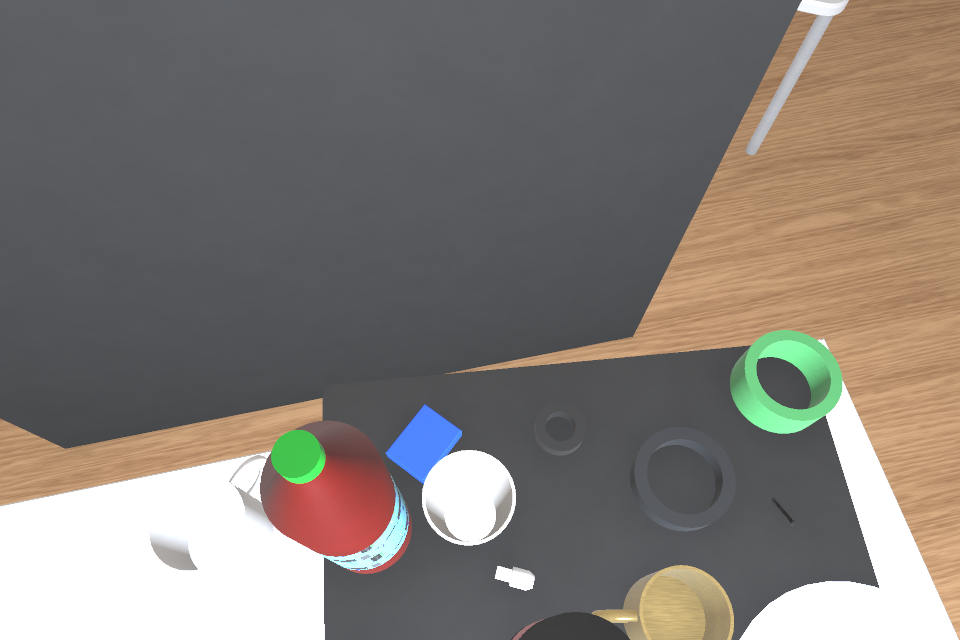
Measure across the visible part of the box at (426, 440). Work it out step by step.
Real span: about 6.6 cm
Edge pixels: (404, 468), (444, 418)
Apparent span = sqrt((444 - 404)^2 + (468 - 418)^2) = 64 px
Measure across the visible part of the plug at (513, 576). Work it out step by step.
Real span: about 3.6 cm
Edge pixels: (496, 572), (533, 582)
Apparent span = sqrt((533 - 496)^2 + (582 - 572)^2) = 38 px
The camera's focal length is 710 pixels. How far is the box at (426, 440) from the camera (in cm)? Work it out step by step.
Depth = focal length * real span / apparent span = 710 * 6.6 / 64 = 73.2 cm
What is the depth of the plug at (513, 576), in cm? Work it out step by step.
Depth = focal length * real span / apparent span = 710 * 3.6 / 38 = 67.3 cm
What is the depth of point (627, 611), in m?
0.619
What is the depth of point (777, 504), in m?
0.720
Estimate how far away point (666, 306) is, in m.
1.596
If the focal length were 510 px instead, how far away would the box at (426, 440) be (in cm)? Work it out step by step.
Depth = focal length * real span / apparent span = 510 * 6.6 / 64 = 52.6 cm
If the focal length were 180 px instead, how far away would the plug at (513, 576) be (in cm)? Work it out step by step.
Depth = focal length * real span / apparent span = 180 * 3.6 / 38 = 17.1 cm
